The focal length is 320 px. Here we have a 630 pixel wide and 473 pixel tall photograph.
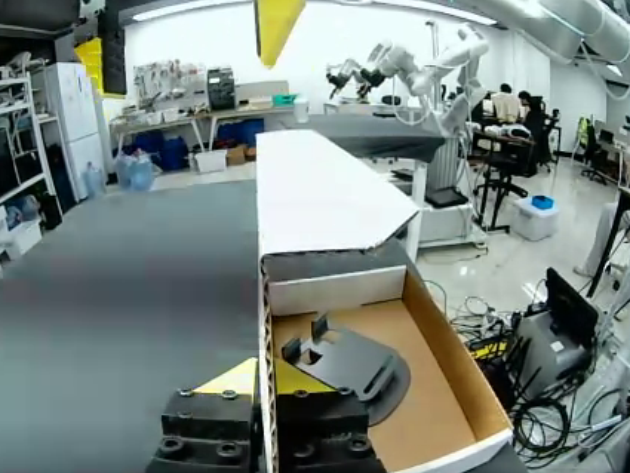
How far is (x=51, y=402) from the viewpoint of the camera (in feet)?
0.560

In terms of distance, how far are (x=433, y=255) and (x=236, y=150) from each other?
123.07 inches

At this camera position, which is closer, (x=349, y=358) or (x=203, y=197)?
(x=349, y=358)

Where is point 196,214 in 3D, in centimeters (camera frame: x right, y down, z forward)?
(-21.8, -4.3, 54.9)

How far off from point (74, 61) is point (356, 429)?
548.3 centimetres

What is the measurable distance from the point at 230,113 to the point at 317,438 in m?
4.524

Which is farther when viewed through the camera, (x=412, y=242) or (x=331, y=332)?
(x=412, y=242)

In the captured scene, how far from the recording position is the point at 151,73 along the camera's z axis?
4032mm

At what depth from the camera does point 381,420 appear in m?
0.177

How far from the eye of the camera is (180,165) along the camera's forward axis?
4.081 m

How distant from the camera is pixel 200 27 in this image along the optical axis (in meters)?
3.829

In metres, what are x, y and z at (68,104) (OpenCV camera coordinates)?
(-3.024, -1.751, 2.800)

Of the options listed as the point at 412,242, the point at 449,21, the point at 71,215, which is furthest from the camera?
the point at 449,21

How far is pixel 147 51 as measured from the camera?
3.855 m

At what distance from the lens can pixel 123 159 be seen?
3.375 m

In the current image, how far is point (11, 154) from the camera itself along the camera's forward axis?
75.63 inches

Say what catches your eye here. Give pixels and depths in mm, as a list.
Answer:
- phone stand (353, 364): 206 mm

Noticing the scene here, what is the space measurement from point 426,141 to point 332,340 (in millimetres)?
1385
